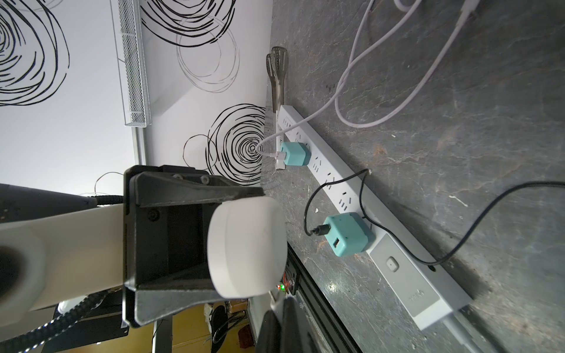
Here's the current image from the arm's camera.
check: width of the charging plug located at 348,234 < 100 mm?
yes
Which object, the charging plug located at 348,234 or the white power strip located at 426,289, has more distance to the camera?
charging plug
